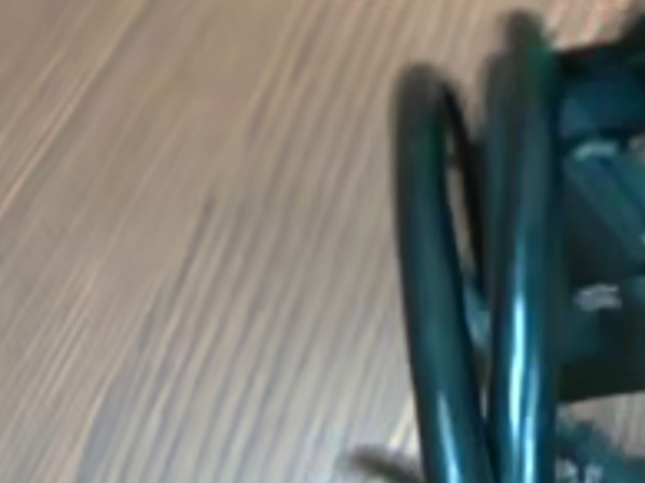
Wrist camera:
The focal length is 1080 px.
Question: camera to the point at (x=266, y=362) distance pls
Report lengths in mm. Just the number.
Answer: 455

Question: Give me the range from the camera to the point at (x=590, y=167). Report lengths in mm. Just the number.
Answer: 193

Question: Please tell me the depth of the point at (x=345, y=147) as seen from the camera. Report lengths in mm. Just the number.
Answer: 498

